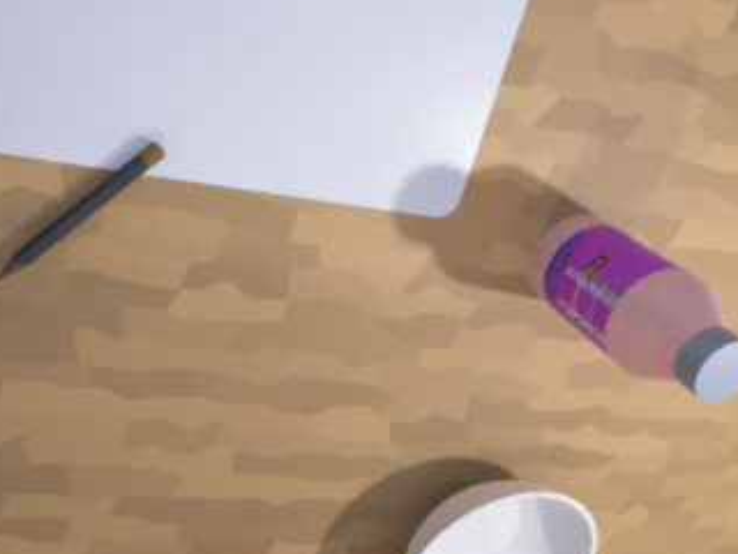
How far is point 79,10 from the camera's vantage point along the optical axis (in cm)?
27.8

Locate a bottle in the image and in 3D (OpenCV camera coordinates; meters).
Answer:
(639, 308), at (0.116, 0.014, 0.337)

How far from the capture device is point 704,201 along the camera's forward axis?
0.429 metres

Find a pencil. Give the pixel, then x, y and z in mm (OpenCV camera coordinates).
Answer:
(84, 208), at (-117, -28, 303)

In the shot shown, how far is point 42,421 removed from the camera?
1.140 feet

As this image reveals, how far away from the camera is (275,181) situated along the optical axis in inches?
13.21

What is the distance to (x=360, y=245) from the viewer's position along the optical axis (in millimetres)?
366

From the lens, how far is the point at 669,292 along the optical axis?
335 millimetres

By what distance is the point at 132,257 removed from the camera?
328mm
